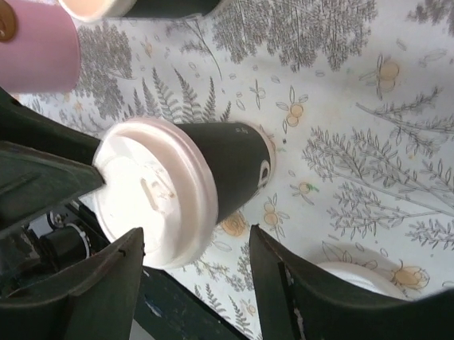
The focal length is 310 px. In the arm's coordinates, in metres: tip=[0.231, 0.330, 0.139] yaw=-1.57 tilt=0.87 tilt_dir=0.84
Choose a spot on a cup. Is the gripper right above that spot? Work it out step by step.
Cup: pixel (177, 178)
Going straight down, the gripper lands at: (304, 179)
Error right in the picture ≈ -0.014 m
Error up in the picture ≈ 0.025 m
Picture right, in the arm's axes = (cos(yaw), sin(yaw)) = (cos(-1.57), sin(-1.57)) = (0.001, -1.000)
Picture up, in the arm's axes = (-sin(yaw), cos(yaw)) = (1.000, 0.001)
Move = error right × picture right + error up × picture up = -0.014 × (0.001, -1.000) + 0.025 × (1.000, 0.001) = (0.025, 0.014) m
Goal = tip + move = (0.231, 0.330) + (0.025, 0.014) = (0.256, 0.344) m
Distance to move = √(0.025² + 0.014²) = 0.029 m
Lined up (within 0.02 m)? 0.029 ≥ 0.02, so no
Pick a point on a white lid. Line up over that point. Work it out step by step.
White lid: pixel (354, 274)
Going straight down, the gripper lands at: (304, 179)
Error right in the picture ≈ 0.049 m
Error up in the picture ≈ -0.053 m
Picture right, in the arm's axes = (cos(yaw), sin(yaw)) = (cos(-1.57), sin(-1.57)) = (0.001, -1.000)
Picture up, in the arm's axes = (-sin(yaw), cos(yaw)) = (1.000, 0.001)
Move = error right × picture right + error up × picture up = 0.049 × (0.001, -1.000) + (-0.053) × (1.000, 0.001) = (-0.053, -0.049) m
Goal = tip + move = (0.231, 0.330) + (-0.053, -0.049) = (0.178, 0.281) m
Distance to move = √((-0.053)² + (-0.049)²) = 0.072 m
Lined up to begin with (within 0.02 m)? 0.072 ≥ 0.02, so no
